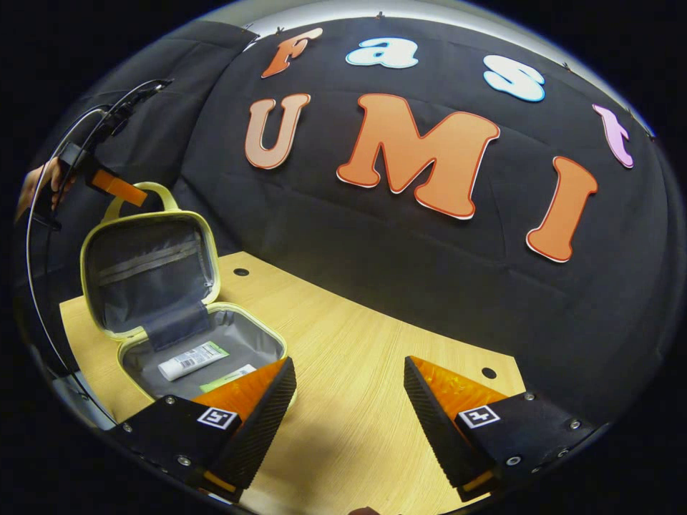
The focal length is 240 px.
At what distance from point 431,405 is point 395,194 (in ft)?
1.827

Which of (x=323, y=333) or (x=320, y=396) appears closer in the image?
(x=320, y=396)

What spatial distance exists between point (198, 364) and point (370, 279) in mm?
522

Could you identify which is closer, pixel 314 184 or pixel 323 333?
pixel 323 333

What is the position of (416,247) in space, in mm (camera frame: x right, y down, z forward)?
(191, -30, 584)

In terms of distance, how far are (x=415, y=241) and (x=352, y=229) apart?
0.594ft

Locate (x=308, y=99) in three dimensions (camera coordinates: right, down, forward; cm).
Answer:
(-11.7, -57.6, 56.3)

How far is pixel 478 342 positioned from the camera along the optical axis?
58.2cm

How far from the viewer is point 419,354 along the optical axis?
53.3 cm

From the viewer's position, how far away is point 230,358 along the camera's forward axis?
0.364m

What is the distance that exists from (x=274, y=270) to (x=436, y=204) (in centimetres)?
59.3

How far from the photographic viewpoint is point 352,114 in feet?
1.742

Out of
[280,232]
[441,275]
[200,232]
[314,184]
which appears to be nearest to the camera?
[200,232]

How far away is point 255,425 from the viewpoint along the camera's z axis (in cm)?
6.6

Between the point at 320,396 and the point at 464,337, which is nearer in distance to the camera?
the point at 320,396

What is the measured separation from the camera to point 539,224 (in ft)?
1.349

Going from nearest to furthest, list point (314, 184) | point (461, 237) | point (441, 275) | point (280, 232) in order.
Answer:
point (461, 237) < point (441, 275) < point (314, 184) < point (280, 232)

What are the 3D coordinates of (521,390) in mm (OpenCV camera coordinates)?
(505, 425, 394)

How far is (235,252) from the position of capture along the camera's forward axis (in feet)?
2.949

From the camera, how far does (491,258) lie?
500 mm

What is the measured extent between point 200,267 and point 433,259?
0.563m

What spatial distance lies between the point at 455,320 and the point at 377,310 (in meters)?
0.247

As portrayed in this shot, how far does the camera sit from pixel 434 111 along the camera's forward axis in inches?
17.42
